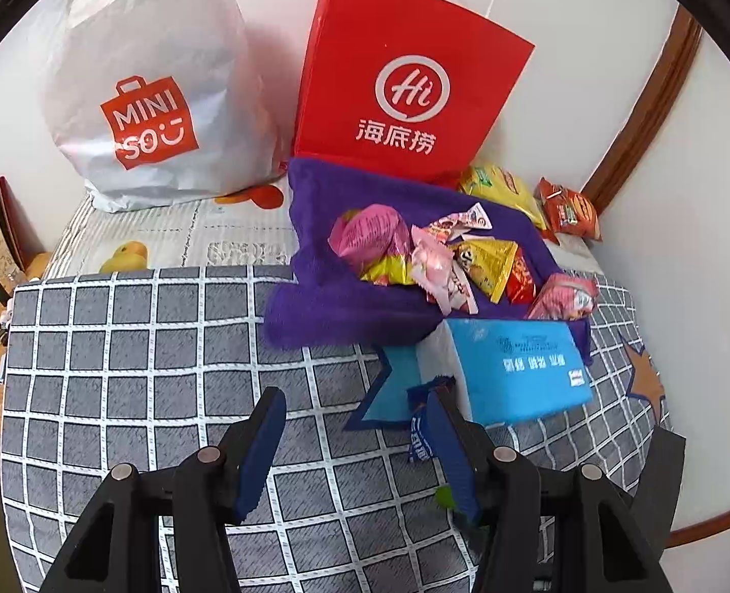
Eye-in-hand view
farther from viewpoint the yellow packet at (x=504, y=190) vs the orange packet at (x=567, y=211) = the orange packet
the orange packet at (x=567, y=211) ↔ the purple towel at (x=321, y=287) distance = 55.3 centimeters
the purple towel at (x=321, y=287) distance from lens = 23.5 centimeters
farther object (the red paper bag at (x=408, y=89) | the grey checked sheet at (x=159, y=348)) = the red paper bag
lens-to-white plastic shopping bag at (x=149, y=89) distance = 17.8 centimeters
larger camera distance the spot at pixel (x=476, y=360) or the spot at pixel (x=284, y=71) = the spot at pixel (x=284, y=71)
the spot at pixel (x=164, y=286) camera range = 22.4 centimeters
